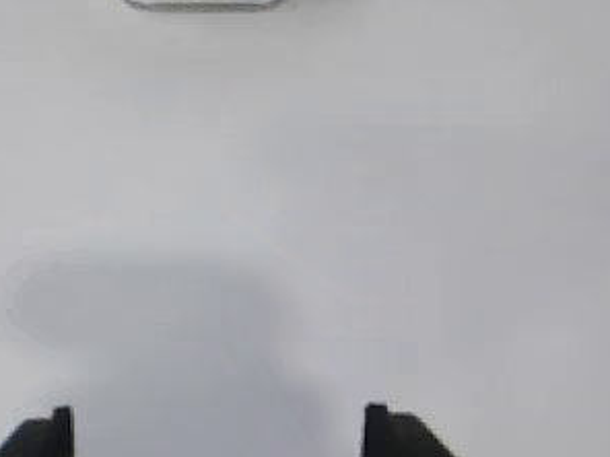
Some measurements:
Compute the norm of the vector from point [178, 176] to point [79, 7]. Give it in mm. approx 109 mm
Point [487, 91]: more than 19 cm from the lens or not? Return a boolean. true
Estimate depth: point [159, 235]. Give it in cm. The depth is 38.9 cm.
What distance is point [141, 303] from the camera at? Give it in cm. Estimated at 36.9 cm.
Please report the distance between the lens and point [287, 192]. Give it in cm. It's about 40.9 cm away.
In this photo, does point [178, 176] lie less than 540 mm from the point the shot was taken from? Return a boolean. true
